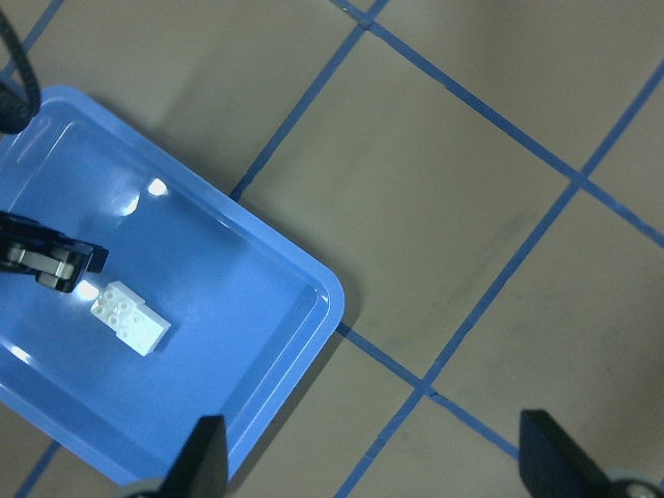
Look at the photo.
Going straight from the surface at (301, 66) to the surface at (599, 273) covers 0.329 m.
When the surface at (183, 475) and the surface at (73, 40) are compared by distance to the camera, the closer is the surface at (183, 475).
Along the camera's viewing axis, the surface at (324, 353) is 0.448 m out.
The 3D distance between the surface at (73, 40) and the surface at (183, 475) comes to 0.458 m.
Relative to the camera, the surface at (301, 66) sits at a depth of 0.435 m.
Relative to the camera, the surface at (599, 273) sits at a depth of 0.438 m.
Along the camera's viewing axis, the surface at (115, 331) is 0.431 m out.
